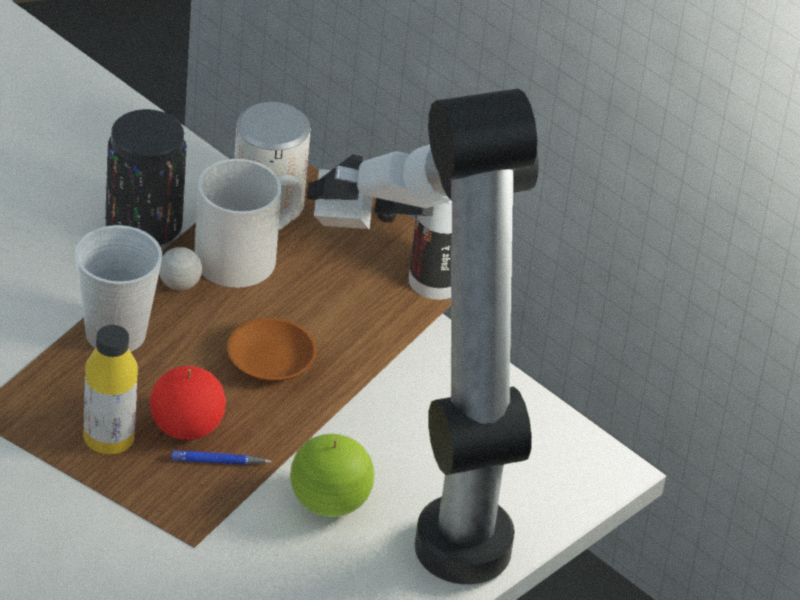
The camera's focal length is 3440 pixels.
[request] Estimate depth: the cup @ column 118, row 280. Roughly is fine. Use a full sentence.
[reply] The depth of the cup @ column 118, row 280 is 3.4m.
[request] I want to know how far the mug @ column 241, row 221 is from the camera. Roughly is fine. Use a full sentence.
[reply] The distance from the camera to the mug @ column 241, row 221 is 3.4m.
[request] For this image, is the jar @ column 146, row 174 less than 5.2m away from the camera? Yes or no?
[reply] yes
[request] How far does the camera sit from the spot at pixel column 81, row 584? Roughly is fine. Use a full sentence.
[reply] Looking through the camera, the spot at pixel column 81, row 584 is about 3.1m away.
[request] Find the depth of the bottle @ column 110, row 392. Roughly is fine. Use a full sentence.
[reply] From the viewpoint of this photo, the bottle @ column 110, row 392 is 3.2m away.
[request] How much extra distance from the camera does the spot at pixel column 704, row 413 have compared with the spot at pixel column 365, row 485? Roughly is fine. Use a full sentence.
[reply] Behind the spot at pixel column 365, row 485, at a greater camera distance, sits the spot at pixel column 704, row 413, by 0.6m.
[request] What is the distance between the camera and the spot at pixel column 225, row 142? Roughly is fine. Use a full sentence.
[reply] The range from the camera to the spot at pixel column 225, row 142 is 4.2m.
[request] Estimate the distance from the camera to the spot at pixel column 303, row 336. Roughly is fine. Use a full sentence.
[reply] From the lens, the spot at pixel column 303, row 336 is about 3.4m away.
